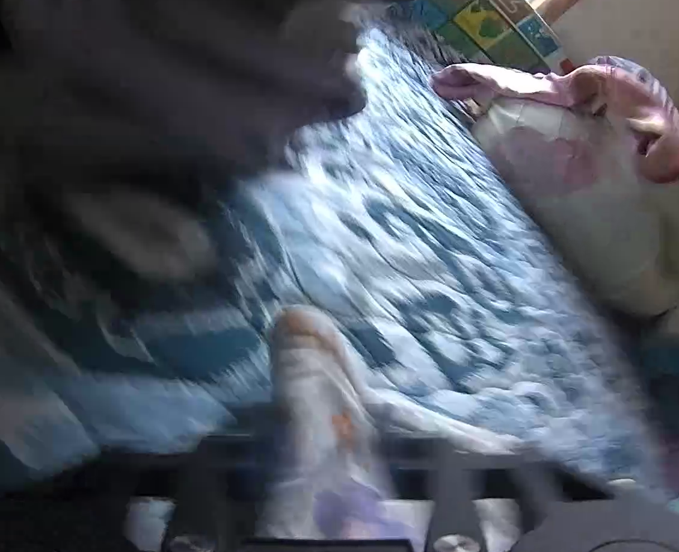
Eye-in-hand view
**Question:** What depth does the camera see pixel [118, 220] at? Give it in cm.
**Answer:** 17.0 cm

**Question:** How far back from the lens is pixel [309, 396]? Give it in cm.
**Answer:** 15.7 cm

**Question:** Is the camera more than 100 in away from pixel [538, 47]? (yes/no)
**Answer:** no

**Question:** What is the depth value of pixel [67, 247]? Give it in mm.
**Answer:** 145 mm

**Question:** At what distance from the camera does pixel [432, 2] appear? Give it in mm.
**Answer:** 1244 mm

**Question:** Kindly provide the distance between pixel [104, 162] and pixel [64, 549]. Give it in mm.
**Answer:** 143 mm

